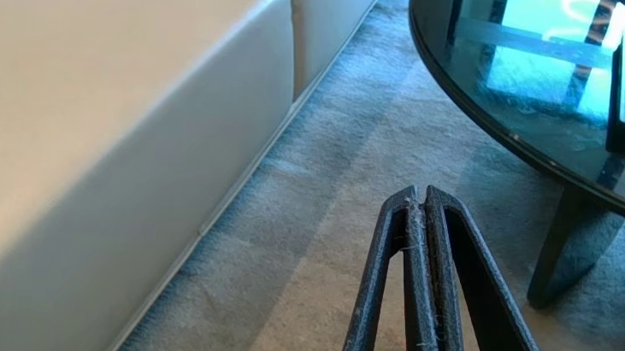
[INFO] spatial distance the surface at x=610, y=229 to the surface at x=331, y=150: 62.9 cm
[INFO] the surface at x=331, y=150 depth from viewpoint: 131.4 cm
[INFO] which farther the surface at x=599, y=288 or the surface at x=299, y=95: the surface at x=299, y=95
[INFO] distance camera to the surface at x=64, y=207: 59.6 cm
[INFO] the surface at x=313, y=329 observed depth: 94.6 cm
[INFO] farther object (the surface at x=380, y=101 | the surface at x=610, y=229): the surface at x=380, y=101
[INFO] the surface at x=313, y=329 / the surface at x=299, y=95 distance: 51.2 cm
